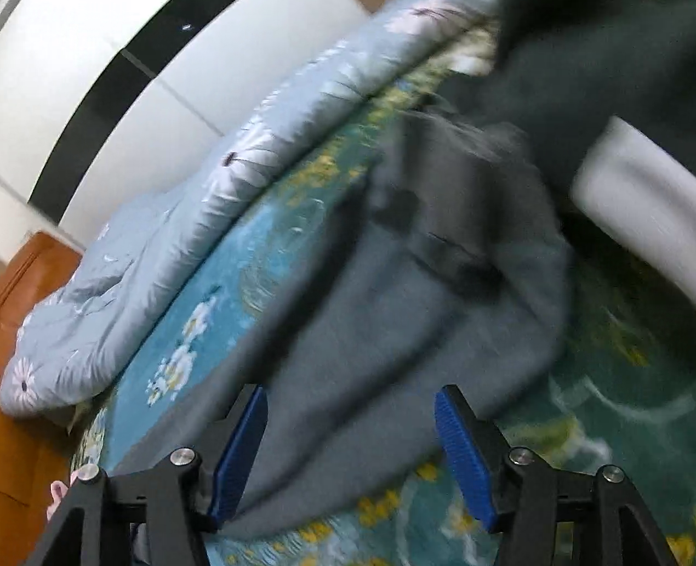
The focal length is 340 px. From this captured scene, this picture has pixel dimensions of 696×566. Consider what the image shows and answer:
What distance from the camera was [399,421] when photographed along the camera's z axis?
17.0 centimetres

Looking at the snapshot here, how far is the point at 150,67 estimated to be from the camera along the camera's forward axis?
123.9 centimetres

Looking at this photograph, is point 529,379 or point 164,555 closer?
point 164,555

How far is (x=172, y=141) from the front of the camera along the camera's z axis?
151.3cm

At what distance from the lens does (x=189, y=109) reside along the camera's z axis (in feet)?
4.760

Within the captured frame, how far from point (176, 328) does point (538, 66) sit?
0.602m

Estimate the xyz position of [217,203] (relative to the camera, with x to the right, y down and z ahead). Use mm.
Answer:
(-234, -146, 563)

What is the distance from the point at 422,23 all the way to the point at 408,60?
0.268ft

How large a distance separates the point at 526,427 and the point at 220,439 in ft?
0.421

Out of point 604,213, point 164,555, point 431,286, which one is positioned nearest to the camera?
point 164,555

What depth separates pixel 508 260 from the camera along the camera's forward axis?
149mm

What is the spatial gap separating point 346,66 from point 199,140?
54.44 inches

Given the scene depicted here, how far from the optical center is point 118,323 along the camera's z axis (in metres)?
0.666

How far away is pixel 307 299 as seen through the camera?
0.246 meters

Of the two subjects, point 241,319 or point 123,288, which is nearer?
point 241,319

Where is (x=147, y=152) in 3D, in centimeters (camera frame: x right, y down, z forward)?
(-108.0, -72.4, 149.1)

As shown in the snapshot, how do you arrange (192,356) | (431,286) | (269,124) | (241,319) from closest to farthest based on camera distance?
(431,286) → (241,319) → (192,356) → (269,124)

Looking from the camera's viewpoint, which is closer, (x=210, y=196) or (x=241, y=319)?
(x=241, y=319)

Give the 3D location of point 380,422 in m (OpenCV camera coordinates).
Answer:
(0.018, 0.078, 0.177)

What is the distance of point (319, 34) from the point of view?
141.0 cm

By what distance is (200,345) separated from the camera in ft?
1.383

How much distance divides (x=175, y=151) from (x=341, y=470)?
72.83 inches

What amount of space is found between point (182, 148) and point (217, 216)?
1329 millimetres
